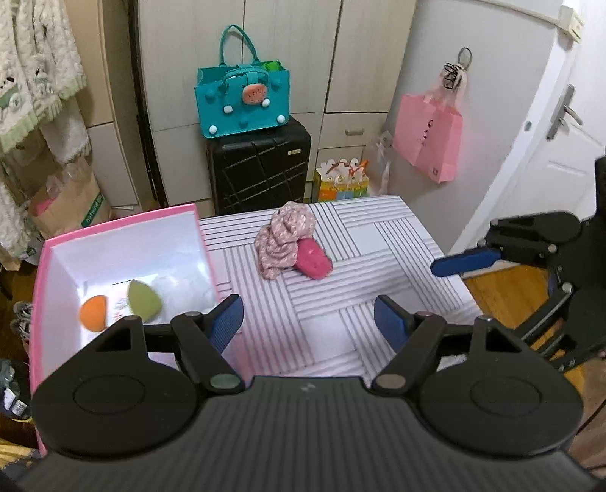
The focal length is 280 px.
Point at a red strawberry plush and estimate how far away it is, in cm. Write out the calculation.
Pixel: (314, 259)
Opposite edges: (296, 244), (324, 278)
Span in pixels = sqrt((324 - 296)^2 + (278 - 244)^2) = 44 px
True span: about 5.8 cm
Depth = focal length * true span / span in pixels = 280 * 5.8 / 44 = 36.9 cm
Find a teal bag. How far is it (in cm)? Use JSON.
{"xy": [242, 102], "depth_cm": 79.1}
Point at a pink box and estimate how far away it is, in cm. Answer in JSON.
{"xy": [121, 223], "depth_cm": 27.2}
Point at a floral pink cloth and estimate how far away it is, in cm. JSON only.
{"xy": [282, 242], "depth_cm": 34.9}
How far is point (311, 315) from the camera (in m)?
0.348
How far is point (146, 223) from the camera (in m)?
0.286
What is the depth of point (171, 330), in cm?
9.1
